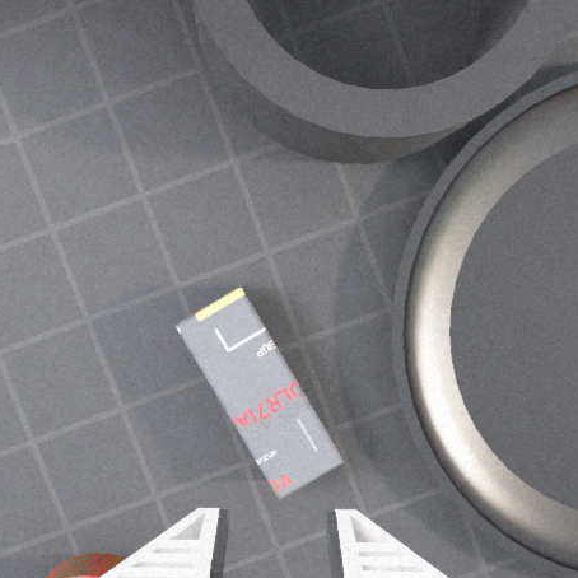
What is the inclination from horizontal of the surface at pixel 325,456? approx. 0°
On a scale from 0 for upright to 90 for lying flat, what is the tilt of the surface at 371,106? approx. 90°
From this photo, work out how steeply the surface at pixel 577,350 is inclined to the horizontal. approx. 0°
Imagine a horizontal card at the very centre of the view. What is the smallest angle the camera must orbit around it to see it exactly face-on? approx. 4°
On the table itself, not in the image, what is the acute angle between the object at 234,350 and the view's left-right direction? approx. 60°
